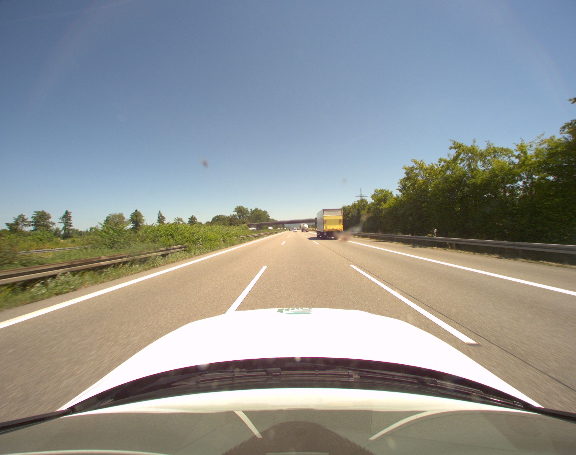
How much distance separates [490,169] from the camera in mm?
14044

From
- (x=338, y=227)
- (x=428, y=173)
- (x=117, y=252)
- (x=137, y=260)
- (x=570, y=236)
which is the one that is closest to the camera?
(x=117, y=252)

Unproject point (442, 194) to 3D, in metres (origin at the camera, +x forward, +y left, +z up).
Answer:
(17.43, -12.17, 2.54)

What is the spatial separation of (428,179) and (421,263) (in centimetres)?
1590

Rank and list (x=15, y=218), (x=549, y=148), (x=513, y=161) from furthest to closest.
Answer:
(x=15, y=218) > (x=513, y=161) > (x=549, y=148)

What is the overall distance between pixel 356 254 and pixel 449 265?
14.8ft

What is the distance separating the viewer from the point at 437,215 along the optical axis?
18.7 meters

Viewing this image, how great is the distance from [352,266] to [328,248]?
788 cm

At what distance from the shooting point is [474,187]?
14919 mm

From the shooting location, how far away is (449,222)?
17714 mm

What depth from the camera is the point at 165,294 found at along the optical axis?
16.6 feet

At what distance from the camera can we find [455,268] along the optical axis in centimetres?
757

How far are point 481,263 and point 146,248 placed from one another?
1353 centimetres

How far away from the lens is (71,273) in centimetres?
560

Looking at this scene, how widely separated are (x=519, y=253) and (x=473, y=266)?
666cm

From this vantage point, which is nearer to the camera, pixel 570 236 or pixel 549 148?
pixel 570 236

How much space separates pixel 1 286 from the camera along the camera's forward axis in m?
4.69

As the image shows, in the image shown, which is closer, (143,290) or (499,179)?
(143,290)

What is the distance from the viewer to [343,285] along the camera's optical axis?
5652 mm

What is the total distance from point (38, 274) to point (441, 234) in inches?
876

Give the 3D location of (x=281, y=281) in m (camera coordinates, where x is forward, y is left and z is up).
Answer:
(6.11, 0.31, -1.56)

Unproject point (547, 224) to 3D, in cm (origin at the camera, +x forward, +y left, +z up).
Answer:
(1075, -1277, 8)

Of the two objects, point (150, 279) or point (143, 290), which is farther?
point (150, 279)
